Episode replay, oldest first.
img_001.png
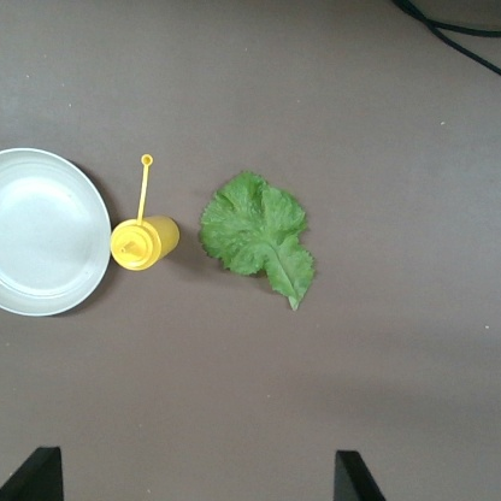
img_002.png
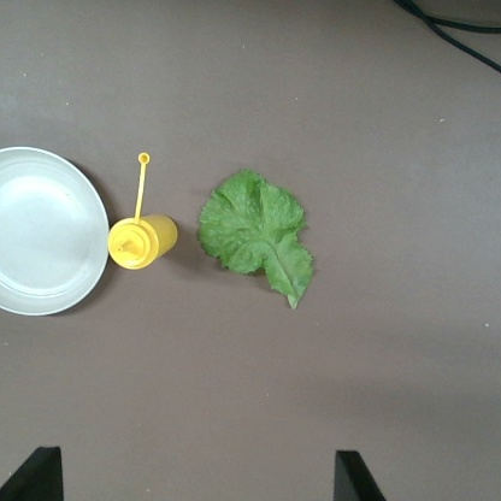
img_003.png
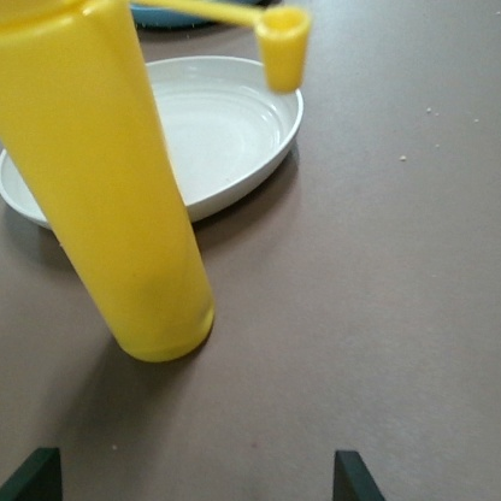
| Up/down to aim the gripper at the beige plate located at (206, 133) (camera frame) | Up |
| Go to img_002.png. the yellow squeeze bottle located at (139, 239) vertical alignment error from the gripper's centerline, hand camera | Up: 7.6 cm |
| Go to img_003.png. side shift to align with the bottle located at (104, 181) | Left: 2.6 cm |
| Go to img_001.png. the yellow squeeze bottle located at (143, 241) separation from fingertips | 28.2 cm |
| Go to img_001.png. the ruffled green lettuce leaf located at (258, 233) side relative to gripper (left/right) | Right |
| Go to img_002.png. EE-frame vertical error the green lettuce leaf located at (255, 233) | Up: 8.2 cm |
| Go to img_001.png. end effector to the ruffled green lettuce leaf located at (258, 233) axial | 39.8 cm |
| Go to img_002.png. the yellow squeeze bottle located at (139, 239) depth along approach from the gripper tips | 26.2 cm |
